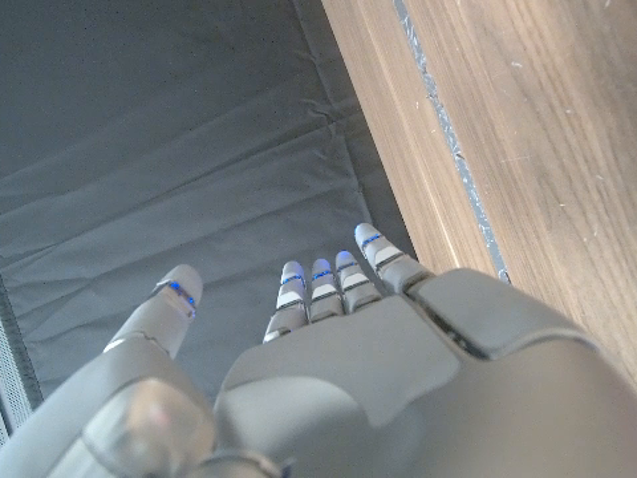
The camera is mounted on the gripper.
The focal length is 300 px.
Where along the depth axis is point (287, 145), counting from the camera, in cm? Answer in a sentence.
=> Measured from the camera, point (287, 145) is 56.8 cm away.
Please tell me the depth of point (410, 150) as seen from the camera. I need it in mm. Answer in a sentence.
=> The distance from the camera to point (410, 150) is 408 mm.
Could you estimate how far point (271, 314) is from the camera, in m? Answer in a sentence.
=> Point (271, 314) is at a depth of 0.580 m.
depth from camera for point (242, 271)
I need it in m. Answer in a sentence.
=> In camera coordinates, point (242, 271) has a depth of 0.578 m.
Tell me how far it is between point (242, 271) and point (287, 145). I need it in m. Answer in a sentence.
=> The segment joining point (242, 271) and point (287, 145) has a length of 0.240 m.
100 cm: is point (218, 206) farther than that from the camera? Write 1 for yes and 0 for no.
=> 0
